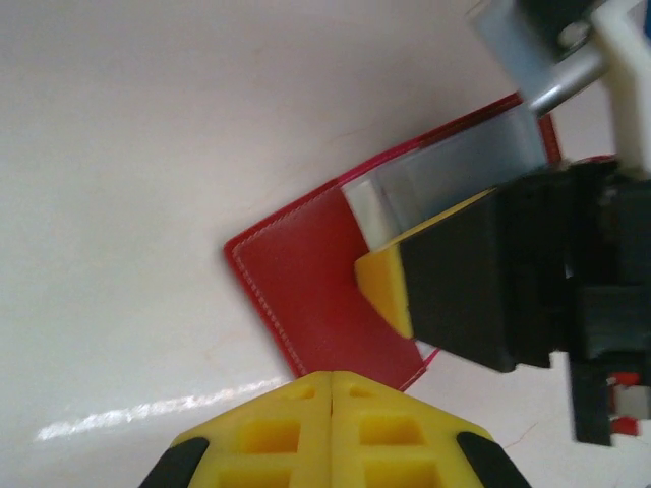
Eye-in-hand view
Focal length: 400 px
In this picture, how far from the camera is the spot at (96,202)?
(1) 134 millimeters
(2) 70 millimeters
(1)
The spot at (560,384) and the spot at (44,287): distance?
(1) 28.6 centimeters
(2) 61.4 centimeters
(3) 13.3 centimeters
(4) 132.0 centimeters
(1)
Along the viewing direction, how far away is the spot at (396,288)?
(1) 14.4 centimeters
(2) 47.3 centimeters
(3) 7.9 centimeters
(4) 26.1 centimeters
(1)
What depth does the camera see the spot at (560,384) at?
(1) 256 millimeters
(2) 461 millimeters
(1)
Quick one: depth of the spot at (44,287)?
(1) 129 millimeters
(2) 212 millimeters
(1)
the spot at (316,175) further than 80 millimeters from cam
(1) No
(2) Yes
(2)
